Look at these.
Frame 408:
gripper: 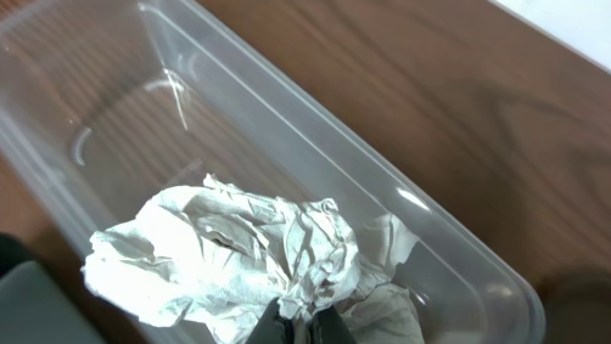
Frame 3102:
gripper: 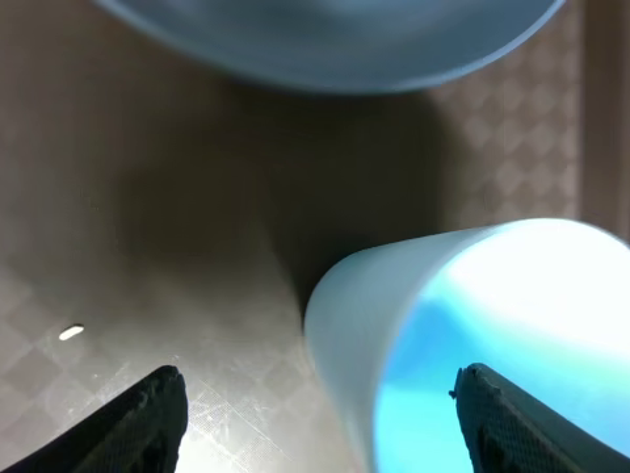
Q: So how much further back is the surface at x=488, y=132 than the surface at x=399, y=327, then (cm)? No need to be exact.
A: about 10 centimetres
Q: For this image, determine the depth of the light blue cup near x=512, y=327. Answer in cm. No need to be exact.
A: about 13 centimetres
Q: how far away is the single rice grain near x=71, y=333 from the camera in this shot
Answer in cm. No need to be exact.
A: about 14 centimetres
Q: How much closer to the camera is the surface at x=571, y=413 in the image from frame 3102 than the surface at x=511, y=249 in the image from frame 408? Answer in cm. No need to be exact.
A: 17 centimetres
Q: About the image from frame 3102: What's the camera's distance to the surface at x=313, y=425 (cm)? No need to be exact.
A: about 16 centimetres
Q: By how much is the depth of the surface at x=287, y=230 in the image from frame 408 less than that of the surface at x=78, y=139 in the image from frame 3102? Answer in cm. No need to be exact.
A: 5 centimetres
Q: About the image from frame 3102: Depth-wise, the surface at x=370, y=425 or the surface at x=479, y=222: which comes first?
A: the surface at x=370, y=425
